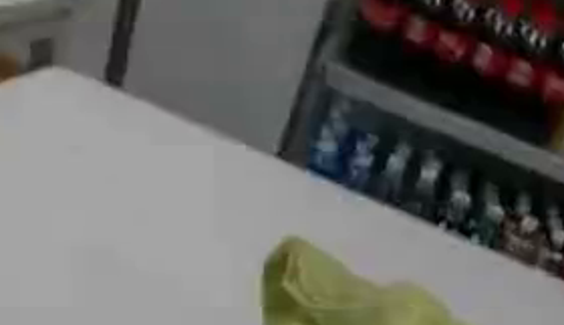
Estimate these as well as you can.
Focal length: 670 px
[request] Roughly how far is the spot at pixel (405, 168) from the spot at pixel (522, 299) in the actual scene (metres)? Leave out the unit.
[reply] 0.86
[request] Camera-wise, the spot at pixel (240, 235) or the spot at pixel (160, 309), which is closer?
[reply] spot at pixel (160, 309)
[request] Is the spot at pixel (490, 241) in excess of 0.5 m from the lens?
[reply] Yes
